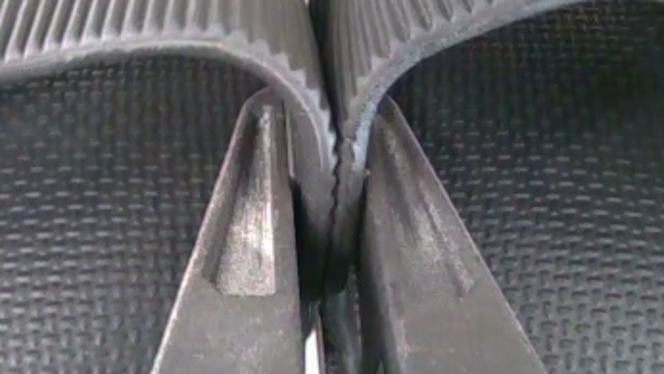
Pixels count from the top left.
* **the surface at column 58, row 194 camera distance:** 127 mm.
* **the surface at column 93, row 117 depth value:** 131 mm.
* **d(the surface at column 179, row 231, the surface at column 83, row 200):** 22 mm.
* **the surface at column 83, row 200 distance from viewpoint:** 127 mm.
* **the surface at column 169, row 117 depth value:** 129 mm.
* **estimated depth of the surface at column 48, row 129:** 131 mm.
